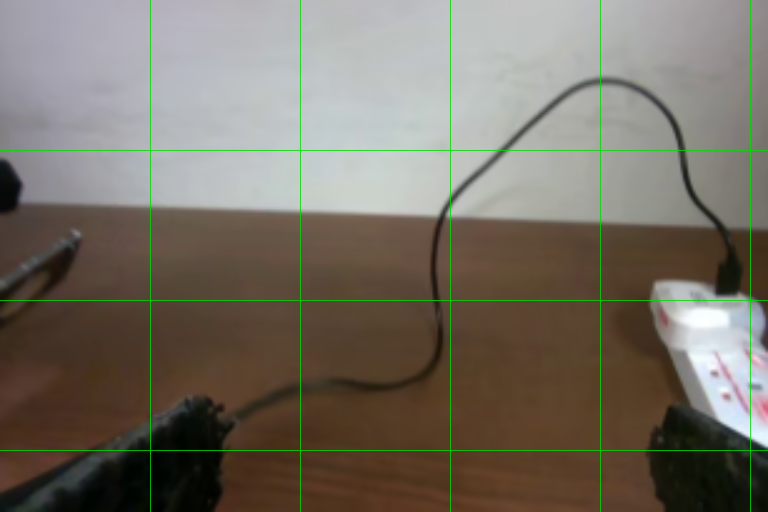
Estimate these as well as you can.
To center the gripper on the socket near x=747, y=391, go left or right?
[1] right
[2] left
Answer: 1
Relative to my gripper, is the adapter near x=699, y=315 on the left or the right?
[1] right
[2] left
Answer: 1
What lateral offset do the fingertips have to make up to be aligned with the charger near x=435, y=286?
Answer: Left by 0.4 inches
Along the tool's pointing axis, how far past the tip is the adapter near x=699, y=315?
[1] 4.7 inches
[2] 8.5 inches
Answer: 2
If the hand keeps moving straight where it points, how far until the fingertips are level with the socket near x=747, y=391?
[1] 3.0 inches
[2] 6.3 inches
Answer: 2
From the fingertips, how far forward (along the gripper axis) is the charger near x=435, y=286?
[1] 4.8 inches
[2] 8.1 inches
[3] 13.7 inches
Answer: 3
